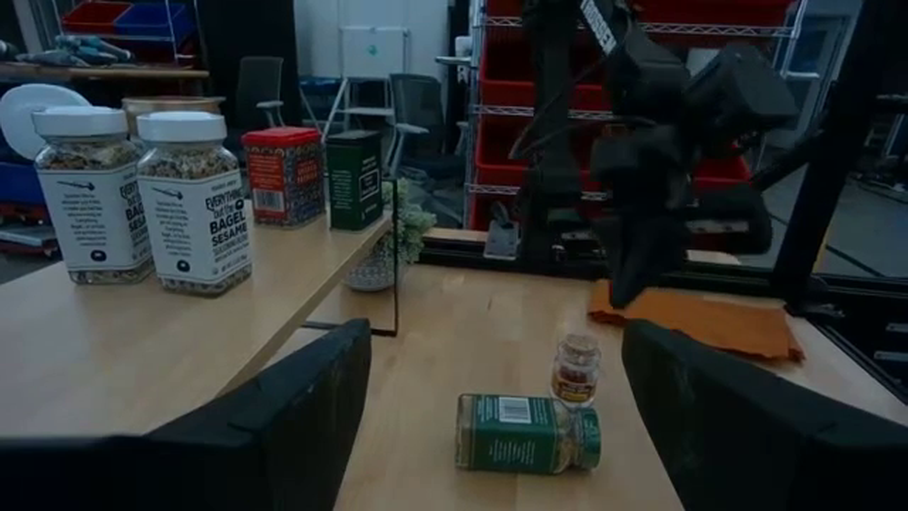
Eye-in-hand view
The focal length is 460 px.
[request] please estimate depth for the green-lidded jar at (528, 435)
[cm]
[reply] Around 33.3 cm
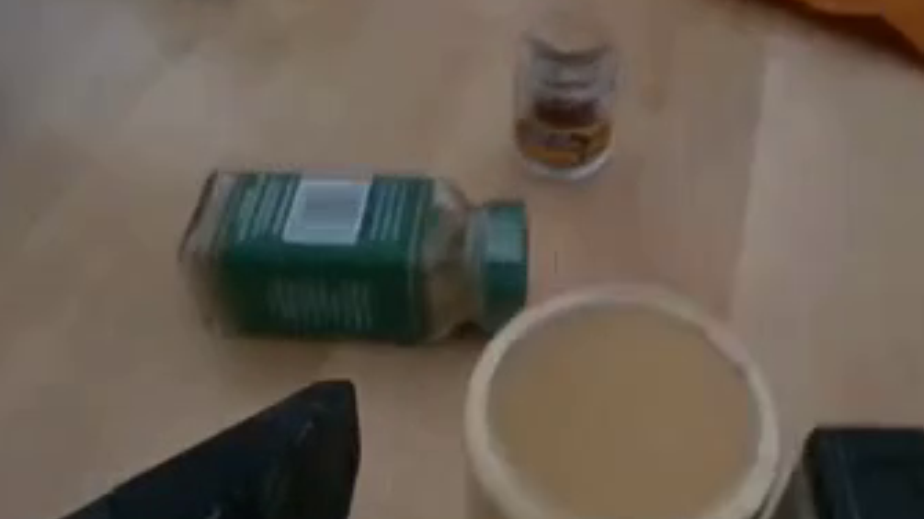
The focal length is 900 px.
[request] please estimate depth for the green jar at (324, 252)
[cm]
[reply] Around 27.4 cm
